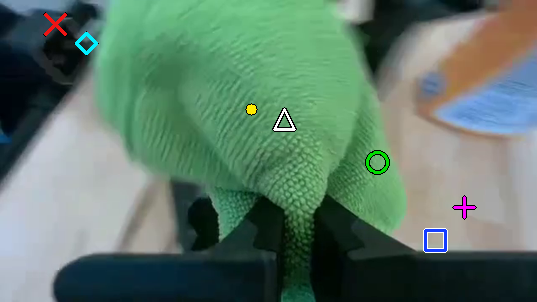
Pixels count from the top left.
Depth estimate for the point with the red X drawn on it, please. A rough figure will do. about 8 in
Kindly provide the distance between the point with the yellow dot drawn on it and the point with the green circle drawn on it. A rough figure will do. about 2 in
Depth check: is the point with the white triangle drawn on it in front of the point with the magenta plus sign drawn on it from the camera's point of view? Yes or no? yes
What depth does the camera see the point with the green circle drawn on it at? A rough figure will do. about 4 in
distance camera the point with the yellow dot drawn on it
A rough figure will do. about 3 in
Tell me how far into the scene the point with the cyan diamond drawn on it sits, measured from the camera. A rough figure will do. about 10 in
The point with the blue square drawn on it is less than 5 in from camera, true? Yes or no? no
